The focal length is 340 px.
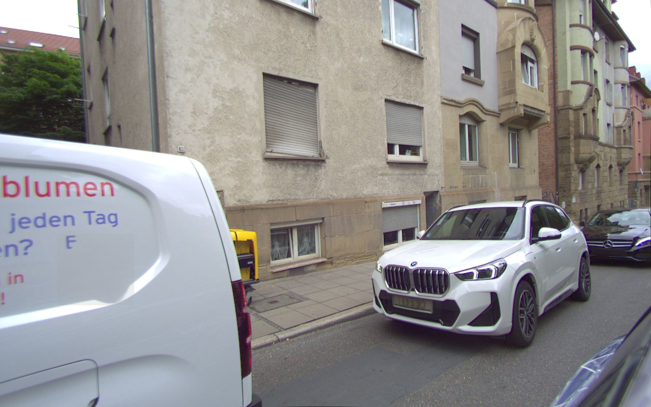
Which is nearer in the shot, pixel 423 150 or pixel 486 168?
pixel 423 150

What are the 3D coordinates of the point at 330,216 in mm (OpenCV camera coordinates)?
(219, 389, 7881)

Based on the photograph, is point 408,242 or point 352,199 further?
point 352,199

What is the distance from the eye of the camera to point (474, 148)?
1350 cm

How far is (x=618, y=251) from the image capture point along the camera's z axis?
8248mm

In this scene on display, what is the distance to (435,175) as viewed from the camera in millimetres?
10784

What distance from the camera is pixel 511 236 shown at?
430cm

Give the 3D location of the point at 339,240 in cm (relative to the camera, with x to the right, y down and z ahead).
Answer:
(44, 94, 804)

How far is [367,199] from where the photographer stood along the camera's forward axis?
28.4 ft

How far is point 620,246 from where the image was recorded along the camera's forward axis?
8208 mm

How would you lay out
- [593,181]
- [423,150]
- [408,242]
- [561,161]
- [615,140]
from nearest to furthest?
[408,242]
[423,150]
[561,161]
[593,181]
[615,140]

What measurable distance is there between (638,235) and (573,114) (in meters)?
14.9

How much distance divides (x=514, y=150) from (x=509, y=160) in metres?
1.49

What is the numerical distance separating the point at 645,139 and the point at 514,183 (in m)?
34.1

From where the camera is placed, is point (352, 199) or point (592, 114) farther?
point (592, 114)

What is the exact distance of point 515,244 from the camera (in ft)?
12.9

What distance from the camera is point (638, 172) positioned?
34158mm

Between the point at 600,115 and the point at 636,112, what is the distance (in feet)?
40.1

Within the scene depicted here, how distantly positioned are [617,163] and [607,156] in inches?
150

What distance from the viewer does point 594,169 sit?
22.7 m

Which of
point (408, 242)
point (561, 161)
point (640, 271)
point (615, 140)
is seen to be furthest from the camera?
point (615, 140)

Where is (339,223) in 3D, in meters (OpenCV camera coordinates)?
(0.44, 0.55, 8.06)

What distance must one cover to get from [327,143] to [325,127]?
37cm
